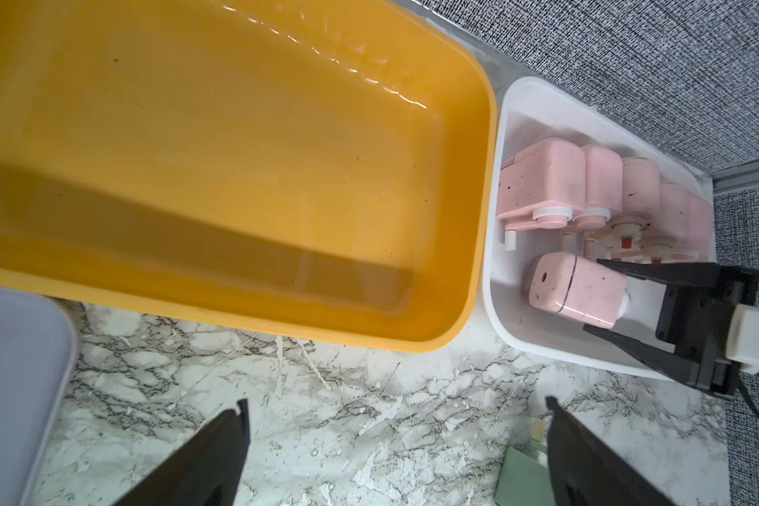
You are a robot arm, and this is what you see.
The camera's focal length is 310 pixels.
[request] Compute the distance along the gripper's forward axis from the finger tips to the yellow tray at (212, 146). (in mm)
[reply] 192
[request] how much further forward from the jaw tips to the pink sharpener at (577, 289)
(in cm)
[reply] 19
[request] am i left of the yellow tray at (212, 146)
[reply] no
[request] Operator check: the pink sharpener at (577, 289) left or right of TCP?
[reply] right
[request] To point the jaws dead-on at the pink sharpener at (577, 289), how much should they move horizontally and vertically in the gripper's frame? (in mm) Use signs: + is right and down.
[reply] [179, 81]
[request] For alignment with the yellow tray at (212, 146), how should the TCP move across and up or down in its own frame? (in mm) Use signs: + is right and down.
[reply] [-140, -43]
